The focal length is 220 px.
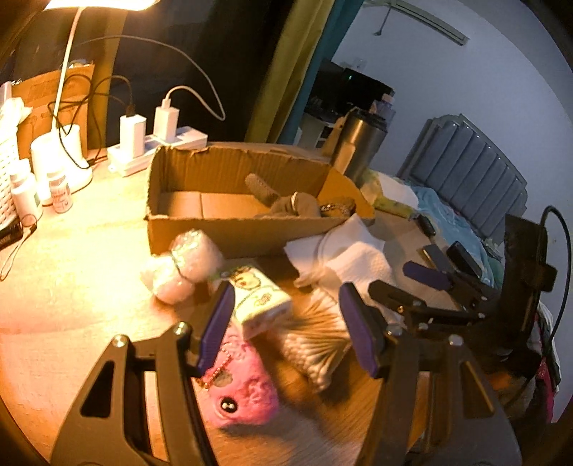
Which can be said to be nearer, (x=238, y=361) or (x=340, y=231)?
(x=238, y=361)

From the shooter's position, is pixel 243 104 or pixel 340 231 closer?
pixel 340 231

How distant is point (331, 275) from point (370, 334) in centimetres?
12.7

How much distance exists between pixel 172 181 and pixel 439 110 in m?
2.212

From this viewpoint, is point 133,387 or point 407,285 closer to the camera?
point 133,387

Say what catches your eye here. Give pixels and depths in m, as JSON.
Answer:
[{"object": "pink plush toy", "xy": [244, 386], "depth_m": 0.111}, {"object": "cardboard box", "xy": [229, 229], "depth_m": 0.183}, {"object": "small tissue pack", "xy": [260, 299], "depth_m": 0.155}, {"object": "grey soft toy", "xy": [287, 206], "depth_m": 0.265}]

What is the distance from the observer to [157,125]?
309 mm

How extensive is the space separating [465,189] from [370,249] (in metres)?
2.209

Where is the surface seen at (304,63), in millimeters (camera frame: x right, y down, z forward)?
(90, -749, 765)

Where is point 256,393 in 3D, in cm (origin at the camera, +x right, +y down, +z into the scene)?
(-1.8, 10.2, 11.1)

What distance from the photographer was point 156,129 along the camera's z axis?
314 mm

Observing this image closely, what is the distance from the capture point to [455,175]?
5.188 feet

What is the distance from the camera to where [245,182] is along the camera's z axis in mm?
289

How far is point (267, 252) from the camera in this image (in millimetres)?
239

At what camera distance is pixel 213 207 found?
26.9 centimetres

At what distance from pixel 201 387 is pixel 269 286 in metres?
0.099

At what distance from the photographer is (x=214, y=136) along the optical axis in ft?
2.699

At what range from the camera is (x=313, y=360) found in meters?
0.143
